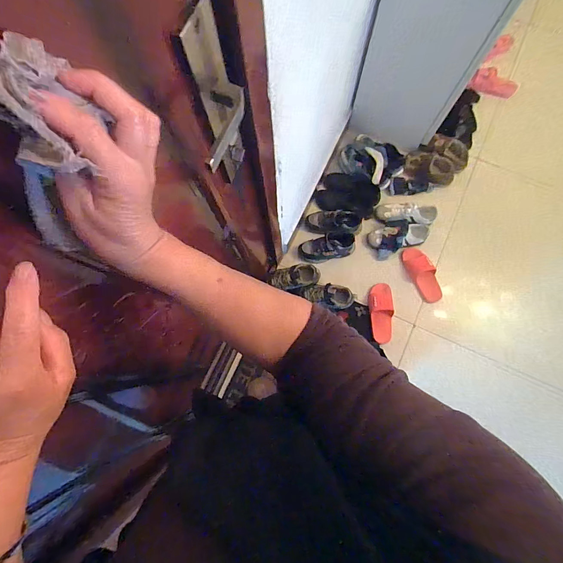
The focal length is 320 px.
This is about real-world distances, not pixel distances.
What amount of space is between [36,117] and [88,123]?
0.085ft

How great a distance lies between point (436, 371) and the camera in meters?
1.27

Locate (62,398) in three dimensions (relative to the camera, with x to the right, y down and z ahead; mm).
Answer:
(-174, 93, 252)

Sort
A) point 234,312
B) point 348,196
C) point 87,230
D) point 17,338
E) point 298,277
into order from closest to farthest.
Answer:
point 17,338, point 87,230, point 234,312, point 298,277, point 348,196

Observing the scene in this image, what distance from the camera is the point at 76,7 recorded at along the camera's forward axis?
301 mm

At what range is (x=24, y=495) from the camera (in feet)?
0.78

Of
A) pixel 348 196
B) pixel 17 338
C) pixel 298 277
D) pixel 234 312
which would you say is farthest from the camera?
pixel 348 196

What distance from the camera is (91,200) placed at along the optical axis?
0.23m

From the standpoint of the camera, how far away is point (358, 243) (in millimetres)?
1290

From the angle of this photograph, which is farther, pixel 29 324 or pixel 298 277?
pixel 298 277

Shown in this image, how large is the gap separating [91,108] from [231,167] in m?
0.32

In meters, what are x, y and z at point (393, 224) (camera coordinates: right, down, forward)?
(0.438, -0.225, 1.245)

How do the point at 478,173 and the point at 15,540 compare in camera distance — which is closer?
the point at 15,540

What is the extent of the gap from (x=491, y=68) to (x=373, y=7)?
90.6cm

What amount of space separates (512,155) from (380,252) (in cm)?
56.3

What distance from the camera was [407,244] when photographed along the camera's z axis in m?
1.27

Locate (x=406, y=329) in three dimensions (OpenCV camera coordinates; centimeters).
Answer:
(49.2, 19.0, 125.3)

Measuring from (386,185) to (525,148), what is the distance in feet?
1.51

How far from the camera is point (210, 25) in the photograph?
1.075 ft

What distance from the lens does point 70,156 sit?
18.8cm

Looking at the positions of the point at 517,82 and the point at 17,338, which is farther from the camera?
the point at 517,82

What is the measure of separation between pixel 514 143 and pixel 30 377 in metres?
1.49

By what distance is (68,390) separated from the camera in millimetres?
257
